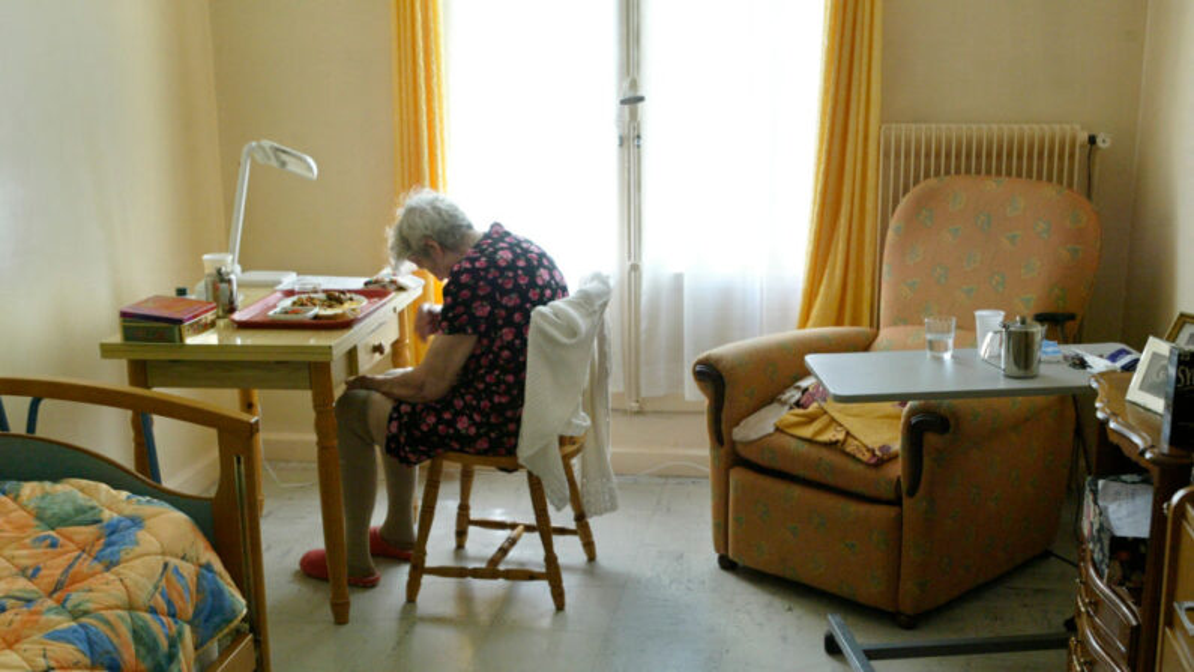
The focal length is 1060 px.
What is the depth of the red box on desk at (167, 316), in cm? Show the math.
Opposite edges: (119, 319), (217, 319)
Real size across the view ≈ 22.8 cm
Apparent size = 217 - 119 = 98 px
Distance from the camera = focal length × real size / apparent size = 1060 × 22.8 / 98 = 246.6 cm
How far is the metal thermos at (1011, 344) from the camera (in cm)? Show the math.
Opposite edges: (979, 348), (1042, 348)
Real size across the view ≈ 12.1 cm
Apparent size = 1042 - 979 = 63 px
Distance from the camera = focal length × real size / apparent size = 1060 × 12.1 / 63 = 203.6 cm
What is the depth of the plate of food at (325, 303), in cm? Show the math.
Opposite edges: (276, 305), (366, 305)
Real size across the view ≈ 23.1 cm
Apparent size = 366 - 276 = 90 px
Distance from the camera = focal length × real size / apparent size = 1060 × 23.1 / 90 = 272.1 cm
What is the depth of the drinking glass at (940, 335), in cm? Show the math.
Opposite edges: (941, 316), (941, 358)
Real size across the view ≈ 8.9 cm
Apparent size = 358 - 316 = 42 px
Distance from the camera = focal length × real size / apparent size = 1060 × 8.9 / 42 = 224.6 cm
